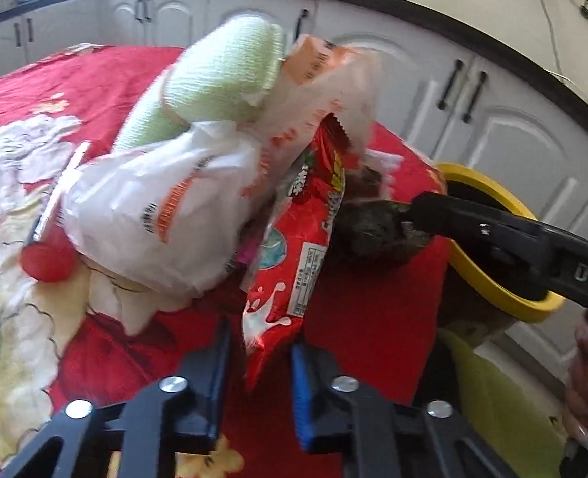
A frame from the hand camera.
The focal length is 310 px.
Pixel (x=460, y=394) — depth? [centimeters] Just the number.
19
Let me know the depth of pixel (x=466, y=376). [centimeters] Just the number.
20
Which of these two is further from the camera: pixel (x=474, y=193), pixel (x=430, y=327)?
pixel (x=474, y=193)
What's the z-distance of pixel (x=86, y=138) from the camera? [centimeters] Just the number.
20
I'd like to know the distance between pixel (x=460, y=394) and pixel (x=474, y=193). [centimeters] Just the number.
37
